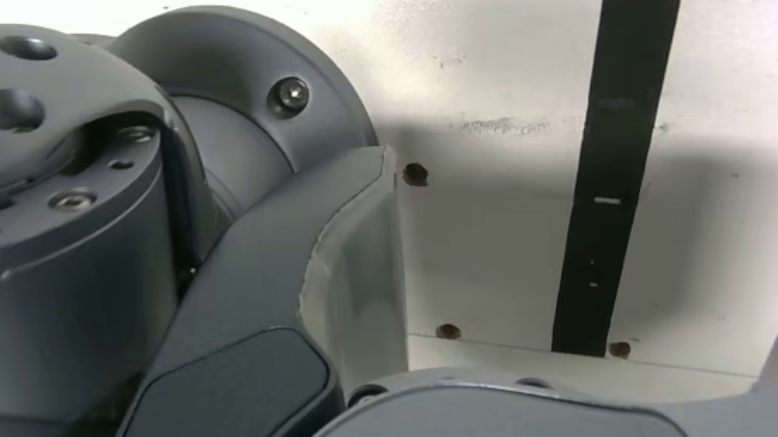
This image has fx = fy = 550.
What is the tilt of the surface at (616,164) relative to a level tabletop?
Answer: 1 degree
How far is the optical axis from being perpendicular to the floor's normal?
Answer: 56 degrees
